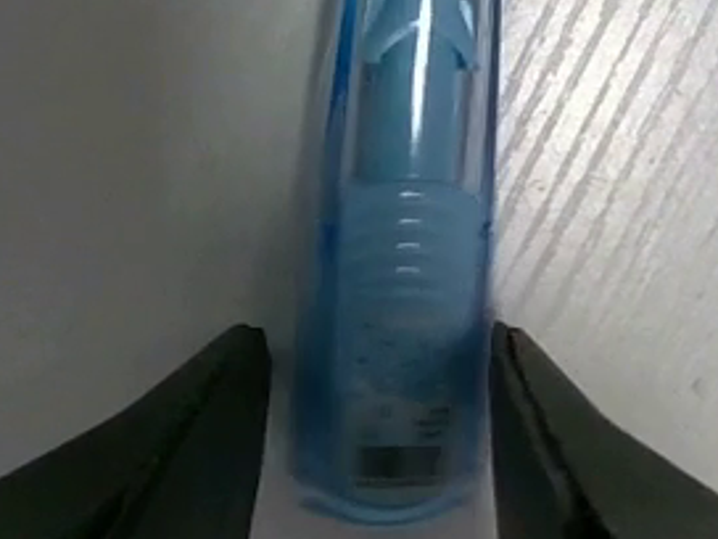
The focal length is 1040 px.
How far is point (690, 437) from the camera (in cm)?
16.0
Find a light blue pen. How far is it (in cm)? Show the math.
Position in the image: (394, 342)
Opposite edges: (324, 206), (493, 214)
Span in pixels = √((493 − 324)² + (214 − 206)²) = 169 px
Real span ≈ 2.4 cm
Distance from the camera = focal length × real span / span in pixels = 1040 × 2.4 / 169 = 14.8 cm
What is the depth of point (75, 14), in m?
0.140
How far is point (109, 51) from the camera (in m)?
0.142
